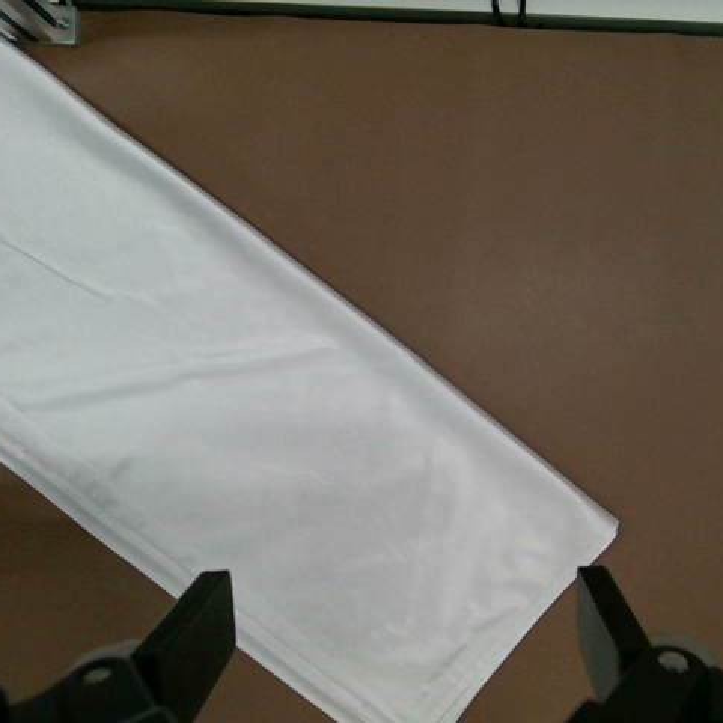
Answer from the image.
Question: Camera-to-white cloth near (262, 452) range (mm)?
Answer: 491 millimetres

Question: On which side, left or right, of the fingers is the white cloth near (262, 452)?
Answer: left

